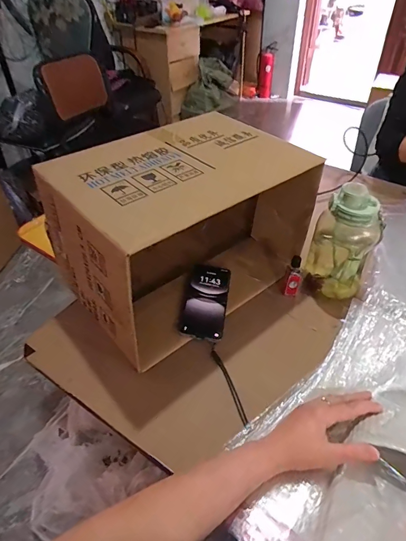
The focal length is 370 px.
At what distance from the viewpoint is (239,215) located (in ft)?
2.366

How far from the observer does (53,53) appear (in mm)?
2163

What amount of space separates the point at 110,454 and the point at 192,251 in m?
0.738

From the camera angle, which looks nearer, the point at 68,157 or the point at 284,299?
the point at 68,157

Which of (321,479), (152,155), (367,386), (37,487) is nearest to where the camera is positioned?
(321,479)

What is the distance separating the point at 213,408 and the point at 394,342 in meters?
0.298

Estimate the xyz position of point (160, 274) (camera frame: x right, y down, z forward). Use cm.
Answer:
(-7.7, 0.7, 66.2)

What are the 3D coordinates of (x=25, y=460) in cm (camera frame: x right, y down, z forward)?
(-54.6, 58.5, 112.5)

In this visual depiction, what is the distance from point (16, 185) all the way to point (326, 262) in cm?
193.8

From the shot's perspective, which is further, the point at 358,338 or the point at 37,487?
the point at 37,487

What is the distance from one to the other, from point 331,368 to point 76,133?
203.2cm

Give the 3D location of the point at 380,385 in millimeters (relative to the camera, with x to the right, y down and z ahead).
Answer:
(260, 168, 534)

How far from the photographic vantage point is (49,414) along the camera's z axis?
117.1 centimetres

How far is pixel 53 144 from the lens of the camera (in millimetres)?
1961

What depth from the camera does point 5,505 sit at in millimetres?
1047

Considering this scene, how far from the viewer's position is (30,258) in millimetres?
1850

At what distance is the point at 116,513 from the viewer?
1.220ft

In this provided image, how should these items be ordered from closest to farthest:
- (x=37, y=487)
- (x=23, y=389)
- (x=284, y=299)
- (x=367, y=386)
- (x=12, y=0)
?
(x=367, y=386)
(x=284, y=299)
(x=37, y=487)
(x=23, y=389)
(x=12, y=0)

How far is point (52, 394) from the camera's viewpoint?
1.295 metres

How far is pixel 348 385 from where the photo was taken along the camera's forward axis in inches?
21.07

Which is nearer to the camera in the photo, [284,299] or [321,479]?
[321,479]

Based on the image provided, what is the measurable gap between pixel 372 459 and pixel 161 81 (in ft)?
9.030

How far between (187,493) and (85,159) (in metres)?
0.488
